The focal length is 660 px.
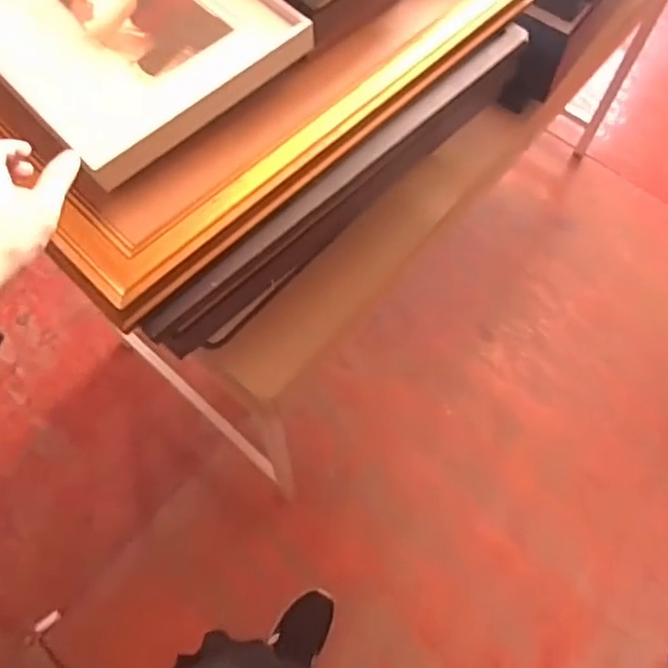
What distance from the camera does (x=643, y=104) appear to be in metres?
2.06

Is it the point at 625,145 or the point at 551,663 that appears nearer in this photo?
the point at 551,663

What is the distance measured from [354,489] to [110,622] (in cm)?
56.3

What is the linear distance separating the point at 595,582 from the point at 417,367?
1.901ft

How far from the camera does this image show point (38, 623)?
1.46m

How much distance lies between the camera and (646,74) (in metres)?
2.09

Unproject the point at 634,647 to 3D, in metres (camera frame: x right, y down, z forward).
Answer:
(0.599, 0.602, 1.411)

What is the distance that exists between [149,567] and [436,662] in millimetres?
624

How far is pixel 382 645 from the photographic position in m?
1.41

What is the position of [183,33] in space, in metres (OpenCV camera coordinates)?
(-0.145, -0.292, 0.600)

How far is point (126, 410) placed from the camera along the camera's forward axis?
1614 mm

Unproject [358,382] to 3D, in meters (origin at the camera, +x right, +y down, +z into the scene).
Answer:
(0.061, 0.100, 1.633)

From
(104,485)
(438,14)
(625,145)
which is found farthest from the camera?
(625,145)

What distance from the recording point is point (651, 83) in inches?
81.50

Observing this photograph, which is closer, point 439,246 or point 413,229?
point 413,229

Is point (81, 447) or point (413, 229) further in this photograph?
point (81, 447)

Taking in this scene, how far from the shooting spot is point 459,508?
1519 mm

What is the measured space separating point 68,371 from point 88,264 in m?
1.27

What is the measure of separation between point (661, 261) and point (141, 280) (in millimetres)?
1580

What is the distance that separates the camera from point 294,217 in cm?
61.6

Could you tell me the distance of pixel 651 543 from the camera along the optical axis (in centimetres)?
148.9

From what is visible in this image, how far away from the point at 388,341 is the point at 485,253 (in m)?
0.36

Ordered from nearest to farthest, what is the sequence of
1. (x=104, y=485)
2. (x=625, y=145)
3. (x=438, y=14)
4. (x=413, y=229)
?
(x=438, y=14) → (x=413, y=229) → (x=104, y=485) → (x=625, y=145)
